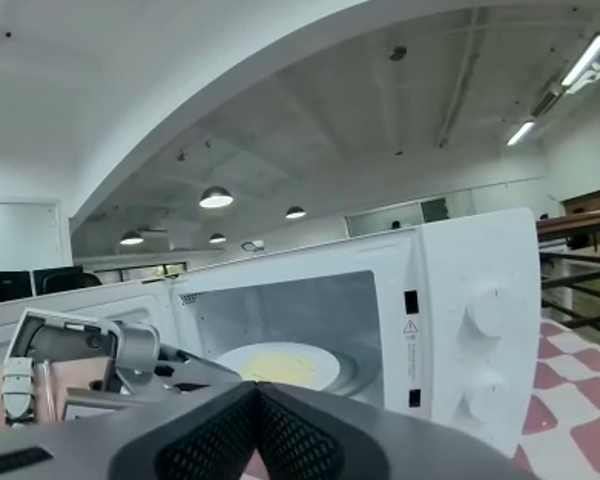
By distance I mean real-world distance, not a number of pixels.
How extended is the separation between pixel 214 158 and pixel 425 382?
4269 mm

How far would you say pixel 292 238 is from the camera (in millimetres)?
6094

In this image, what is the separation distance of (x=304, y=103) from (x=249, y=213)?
11.215 ft

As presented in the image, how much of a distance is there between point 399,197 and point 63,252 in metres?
6.187

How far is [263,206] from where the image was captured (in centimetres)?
609.0

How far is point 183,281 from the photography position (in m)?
0.310

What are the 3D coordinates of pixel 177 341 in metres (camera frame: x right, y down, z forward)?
(-0.183, 0.150, 0.294)

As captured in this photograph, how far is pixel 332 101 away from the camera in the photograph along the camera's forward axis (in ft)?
11.172

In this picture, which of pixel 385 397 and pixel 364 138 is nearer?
pixel 385 397

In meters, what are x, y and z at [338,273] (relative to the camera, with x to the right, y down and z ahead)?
(0.039, 0.034, 0.235)

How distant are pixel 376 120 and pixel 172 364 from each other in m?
4.696

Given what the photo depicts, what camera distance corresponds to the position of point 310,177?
575.7cm

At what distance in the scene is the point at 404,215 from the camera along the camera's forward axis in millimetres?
5515

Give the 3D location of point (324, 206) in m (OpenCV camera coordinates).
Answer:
(0.601, -0.823, 5.724)

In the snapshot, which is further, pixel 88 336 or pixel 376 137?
pixel 376 137

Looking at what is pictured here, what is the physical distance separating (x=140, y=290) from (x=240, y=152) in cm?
409.2

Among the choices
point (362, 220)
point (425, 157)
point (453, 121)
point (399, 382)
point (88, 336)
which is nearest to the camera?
point (88, 336)

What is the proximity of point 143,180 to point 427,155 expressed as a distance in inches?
229.26

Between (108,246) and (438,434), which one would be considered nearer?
(438,434)

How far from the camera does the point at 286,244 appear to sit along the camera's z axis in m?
6.168

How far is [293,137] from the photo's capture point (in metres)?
4.131

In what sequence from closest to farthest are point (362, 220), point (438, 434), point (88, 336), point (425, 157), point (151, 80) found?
1. point (438, 434)
2. point (88, 336)
3. point (151, 80)
4. point (425, 157)
5. point (362, 220)

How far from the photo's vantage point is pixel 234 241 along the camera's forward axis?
20.467 feet
